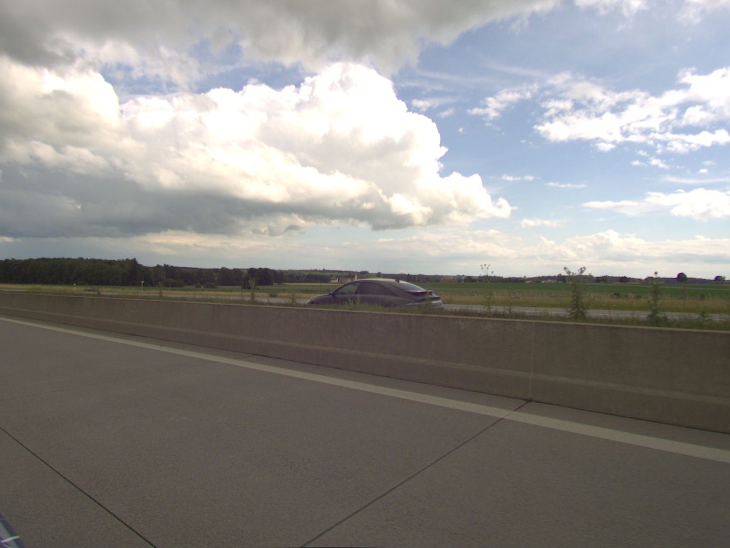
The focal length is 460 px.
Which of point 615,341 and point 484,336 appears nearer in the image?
point 615,341

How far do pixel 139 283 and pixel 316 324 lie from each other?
48881 millimetres

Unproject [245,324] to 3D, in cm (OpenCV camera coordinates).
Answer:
(-237, 98, 888)

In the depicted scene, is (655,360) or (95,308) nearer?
(655,360)

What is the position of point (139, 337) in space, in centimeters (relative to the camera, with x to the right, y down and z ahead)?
(-567, 156, 1109)

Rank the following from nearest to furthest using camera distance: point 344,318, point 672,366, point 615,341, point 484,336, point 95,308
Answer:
point 672,366 < point 615,341 < point 484,336 < point 344,318 < point 95,308

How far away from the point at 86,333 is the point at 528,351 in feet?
38.8

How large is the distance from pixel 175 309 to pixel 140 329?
4.87ft

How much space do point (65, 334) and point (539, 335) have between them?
1201cm

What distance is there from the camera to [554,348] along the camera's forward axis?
17.8 ft

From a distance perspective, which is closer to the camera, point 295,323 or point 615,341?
point 615,341

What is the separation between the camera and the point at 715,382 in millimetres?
4530

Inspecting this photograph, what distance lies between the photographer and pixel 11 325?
47.4 ft

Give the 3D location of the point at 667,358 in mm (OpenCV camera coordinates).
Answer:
(3013, 817, 4773)

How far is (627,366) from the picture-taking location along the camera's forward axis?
494 cm

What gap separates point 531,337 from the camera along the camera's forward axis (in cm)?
557

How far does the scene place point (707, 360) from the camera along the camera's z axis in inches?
182

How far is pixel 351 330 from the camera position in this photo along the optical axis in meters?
7.20

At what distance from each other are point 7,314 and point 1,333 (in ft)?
26.7

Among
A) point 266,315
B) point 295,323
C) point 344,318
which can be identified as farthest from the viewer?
point 266,315

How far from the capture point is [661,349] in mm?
4795

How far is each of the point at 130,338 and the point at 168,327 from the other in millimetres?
1398

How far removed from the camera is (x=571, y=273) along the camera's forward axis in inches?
279
